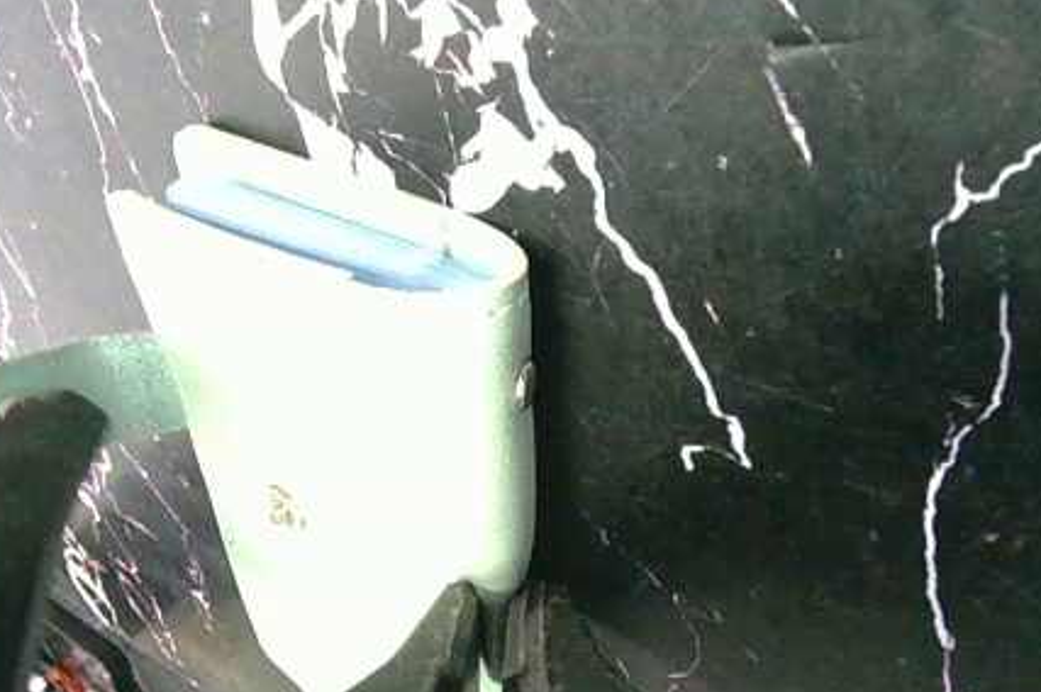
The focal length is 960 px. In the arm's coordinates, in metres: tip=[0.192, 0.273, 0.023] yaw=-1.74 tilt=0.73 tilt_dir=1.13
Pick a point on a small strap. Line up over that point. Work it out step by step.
Small strap: pixel (120, 374)
Spot straight below the gripper: (542, 564)
Gap right in the picture: about -0.079 m
Gap up in the picture: about 0.014 m
Picture right, in the arm's axes = (cos(yaw), sin(yaw)) = (cos(-1.74), sin(-1.74)) = (-0.168, -0.986)
Picture up, in the arm's axes = (-sin(yaw), cos(yaw)) = (0.986, -0.168)
Move = gap right * picture right + gap up * picture up = -0.079 * (-0.168, -0.986) + 0.014 * (0.986, -0.168) = (0.027, 0.076) m
New position = tip + move = (0.192, 0.273) + (0.027, 0.076) = (0.219, 0.349) m
Length of the move = sqrt(0.027^2 + 0.076^2) = 0.081 m
Lined up before moving (within 0.02 m)? 0.081 >= 0.02, so no
